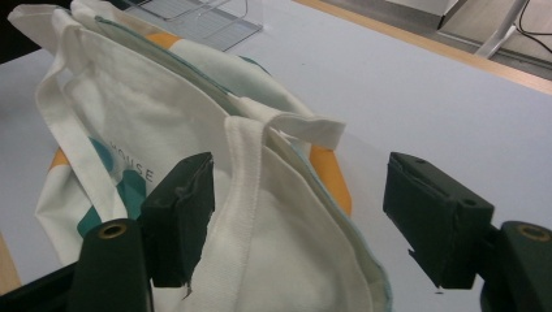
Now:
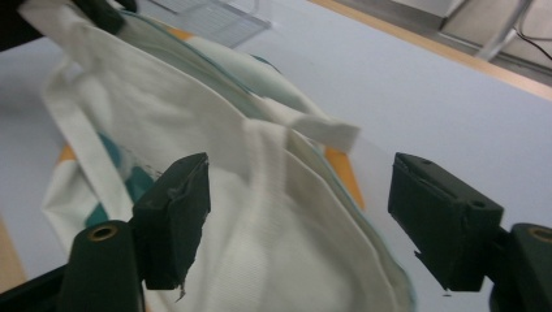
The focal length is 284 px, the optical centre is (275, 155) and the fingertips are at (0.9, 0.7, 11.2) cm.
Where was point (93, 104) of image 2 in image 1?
[85, 107]
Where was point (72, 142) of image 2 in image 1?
[64, 146]
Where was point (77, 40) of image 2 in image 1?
[70, 44]
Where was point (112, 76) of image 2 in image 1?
[105, 76]
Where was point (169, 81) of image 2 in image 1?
[159, 80]
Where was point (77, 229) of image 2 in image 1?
[69, 233]
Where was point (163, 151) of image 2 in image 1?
[153, 150]
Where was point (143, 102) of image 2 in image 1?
[135, 101]
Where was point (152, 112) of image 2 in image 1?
[144, 111]
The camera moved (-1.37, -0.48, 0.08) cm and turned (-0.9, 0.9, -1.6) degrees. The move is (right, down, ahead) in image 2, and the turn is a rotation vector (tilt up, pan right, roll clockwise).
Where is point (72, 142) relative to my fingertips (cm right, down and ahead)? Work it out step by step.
In image 1: (64, 146)
Lens distortion: small
Corrected for the turn = (64, 146) rotated by (0.9, -0.9, 1.6) degrees = (57, 135)
Shift in x = 57 - 72 = -15 px
Pixels from centre = 57 - 275 = -218 px
Depth = (focal length · move right - pixels from centre · move ahead) / shift = (284 · (-1.37) - (-218) · 0.08) / (-15) = (-389.08 - (-17.44)) / (-15) = -371.64 / (-15) = 24.8 cm
Right of the camera ≈ -17.9 cm
Down from the camera ≈ -1.2 cm
Offset = (right, down, depth) - fingertips = (-17.9, -1.2, 24.8) - (0.9, 0.7, 11.2) = (-18.8, -1.9, 13.6) cm
Between the fingers? no
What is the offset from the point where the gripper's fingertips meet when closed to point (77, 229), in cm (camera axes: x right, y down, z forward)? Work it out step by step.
In image 1: (69, 233)
Lens distortion: small
Corrected for the turn = (69, 233) rotated by (0.9, -0.9, 1.6) degrees = (61, 223)
Shift in x = 61 - 77 = -16 px
Pixels from centre = 61 - 275 = -214 px
Depth = (focal length · move right - pixels from centre · move ahead) / shift = (284 · (-1.37) - (-214) · 0.08) / (-16) = (-389.08 - (-17.12)) / (-16) = -371.96 / (-16) = 23.2 cm
Right of the camera ≈ -16.4 cm
Down from the camera ≈ 6.1 cm
Offset = (right, down, depth) - fingertips = (-16.4, 6.1, 23.2) - (0.9, 0.7, 11.2) = (-17.3, 5.4, 12.0) cm
Between the fingers? no
